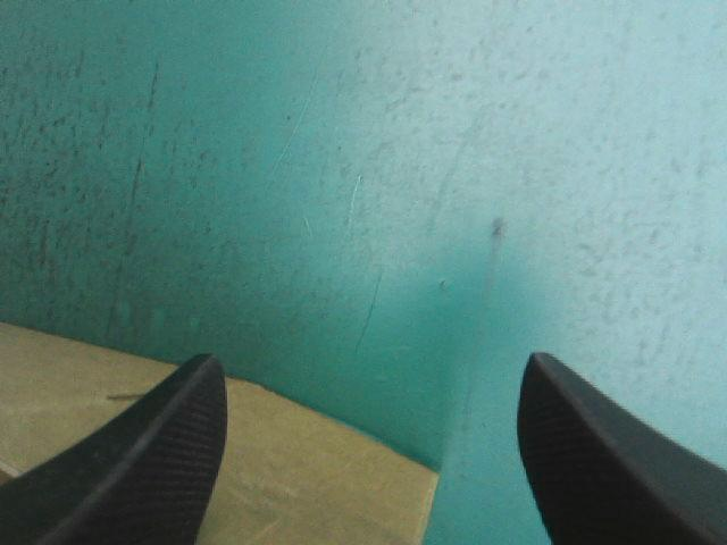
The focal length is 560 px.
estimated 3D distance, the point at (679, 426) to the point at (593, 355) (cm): 5
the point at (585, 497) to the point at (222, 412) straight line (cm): 7
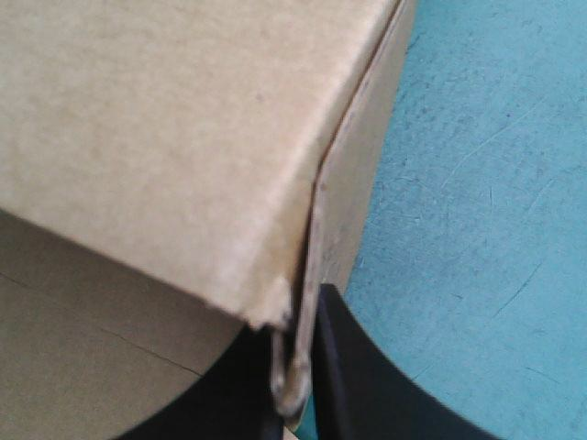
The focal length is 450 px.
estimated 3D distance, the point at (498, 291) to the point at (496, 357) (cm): 4
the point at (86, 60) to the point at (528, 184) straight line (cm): 26
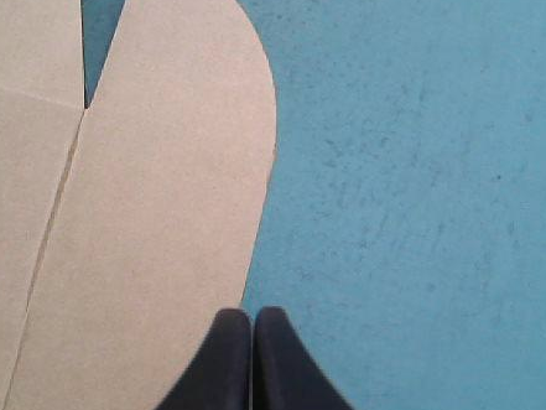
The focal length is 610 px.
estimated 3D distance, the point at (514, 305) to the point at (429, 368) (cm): 6
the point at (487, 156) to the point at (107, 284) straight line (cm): 21
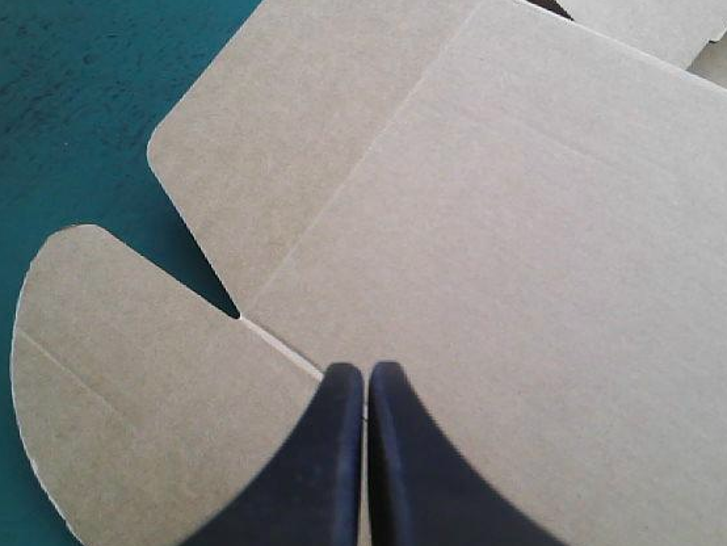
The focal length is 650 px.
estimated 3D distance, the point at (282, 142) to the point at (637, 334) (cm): 16
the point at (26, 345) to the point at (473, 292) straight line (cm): 19
